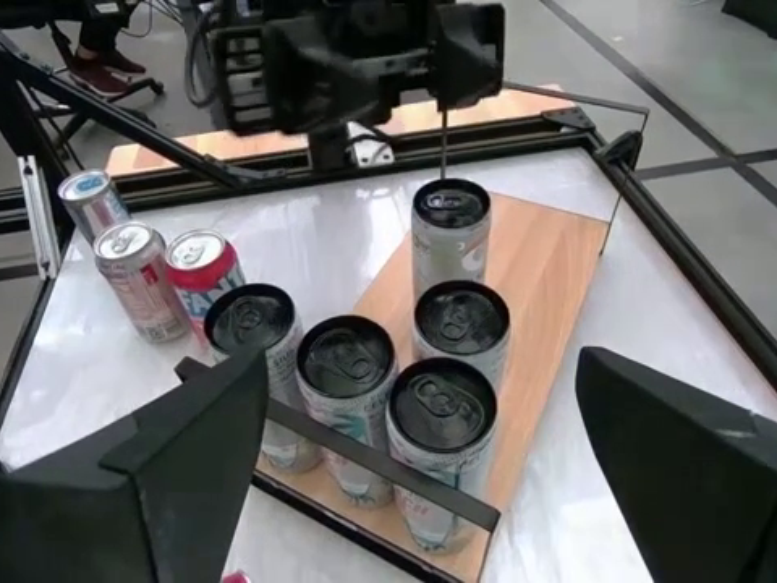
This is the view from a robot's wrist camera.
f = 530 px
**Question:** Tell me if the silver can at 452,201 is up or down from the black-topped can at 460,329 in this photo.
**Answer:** up

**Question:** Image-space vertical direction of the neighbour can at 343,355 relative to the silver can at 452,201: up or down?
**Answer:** down

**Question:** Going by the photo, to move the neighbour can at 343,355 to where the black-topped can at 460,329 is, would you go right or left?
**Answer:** right

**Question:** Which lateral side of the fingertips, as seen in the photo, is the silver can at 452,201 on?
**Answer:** right

